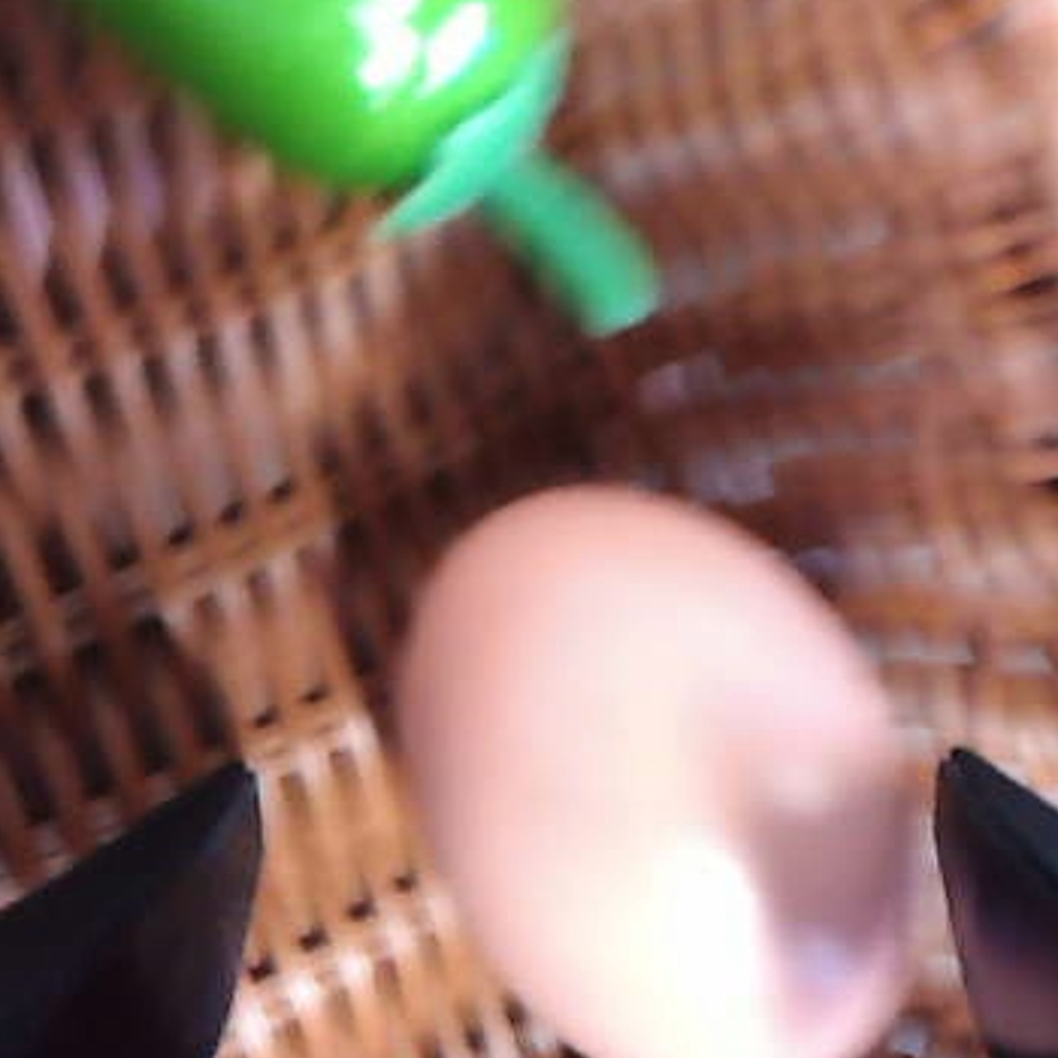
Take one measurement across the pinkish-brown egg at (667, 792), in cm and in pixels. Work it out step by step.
Actual size ≈ 4.3 cm
Endpoints: (438, 866), (887, 722)
Apparent size = √((887 - 438)² + (866 - 722)²) = 472 px
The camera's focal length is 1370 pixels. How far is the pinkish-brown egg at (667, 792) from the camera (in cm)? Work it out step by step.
Distance = focal length × actual size / apparent size = 1370 × 4.3 / 472 = 12.5 cm
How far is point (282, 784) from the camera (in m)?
0.140
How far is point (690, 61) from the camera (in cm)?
12.6
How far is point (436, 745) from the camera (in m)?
0.122
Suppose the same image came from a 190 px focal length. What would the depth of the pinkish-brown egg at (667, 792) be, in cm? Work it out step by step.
Distance = focal length × actual size / apparent size = 190 × 4.3 / 472 = 1.7 cm
